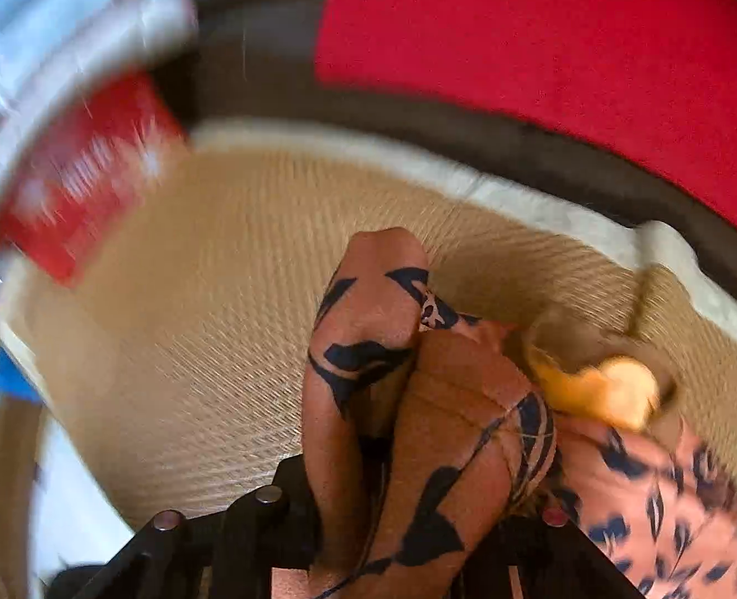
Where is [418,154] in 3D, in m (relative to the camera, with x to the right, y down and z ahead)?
(0.053, -0.153, 0.334)

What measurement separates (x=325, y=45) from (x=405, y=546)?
0.427 meters

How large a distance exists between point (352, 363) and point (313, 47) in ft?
1.301

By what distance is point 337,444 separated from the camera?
8.1 centimetres

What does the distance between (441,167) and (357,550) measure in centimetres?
32.3

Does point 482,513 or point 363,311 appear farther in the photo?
point 363,311

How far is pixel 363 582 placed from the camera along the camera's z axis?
0.190 ft

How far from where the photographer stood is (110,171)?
0.402m

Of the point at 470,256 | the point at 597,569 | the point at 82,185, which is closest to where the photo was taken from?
the point at 597,569

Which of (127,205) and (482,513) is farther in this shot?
(127,205)

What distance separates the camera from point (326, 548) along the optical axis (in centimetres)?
7.5

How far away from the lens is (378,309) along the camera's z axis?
3.45 inches

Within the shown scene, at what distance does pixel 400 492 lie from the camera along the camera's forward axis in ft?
0.228

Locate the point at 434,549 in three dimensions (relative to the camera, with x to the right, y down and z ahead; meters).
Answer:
(0.015, 0.054, 0.059)

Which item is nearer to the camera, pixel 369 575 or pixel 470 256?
pixel 369 575

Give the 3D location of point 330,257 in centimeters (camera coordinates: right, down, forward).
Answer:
(-3.2, -3.5, 28.2)

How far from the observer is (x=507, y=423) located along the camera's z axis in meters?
0.075

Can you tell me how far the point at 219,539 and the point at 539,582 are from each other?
0.077 meters

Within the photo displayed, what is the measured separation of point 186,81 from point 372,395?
1.961 feet

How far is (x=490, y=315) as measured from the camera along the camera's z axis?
0.228m

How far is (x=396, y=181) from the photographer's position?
12.38 inches

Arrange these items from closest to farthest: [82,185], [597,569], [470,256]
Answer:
1. [597,569]
2. [470,256]
3. [82,185]

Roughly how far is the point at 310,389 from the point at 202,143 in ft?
1.770
